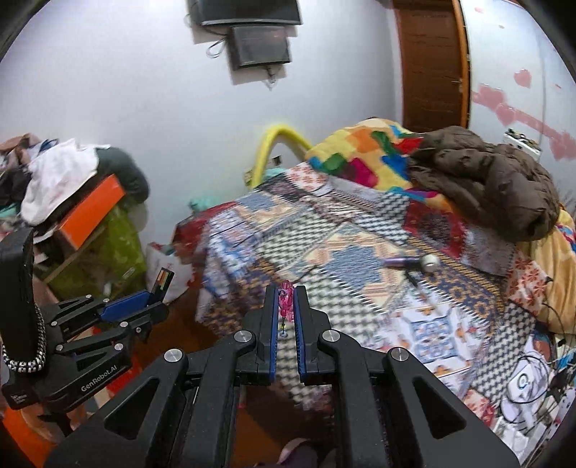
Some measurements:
Depth-wise, which is further back, point 314,383 or point 456,237?
The more distant is point 456,237.
Straight-line distance, point 208,119 to point 376,246? Use centimetres.
It's about 110.5 centimeters.
Along the camera's viewing axis, how much farther is point 374,81 than point 444,275? Use centimetres.
Roughly 138.1 centimeters farther from the camera.
Which lies at a shorter distance from the camera: point 376,246 or point 138,193?
Point 376,246 sits closer.
From where this photo was taken, how far away is point 208,119? Use centimetres.
Maybe 108.0 centimeters.
how far is it point 314,383 to point 456,237
Use centimetres.
~60.4 centimeters
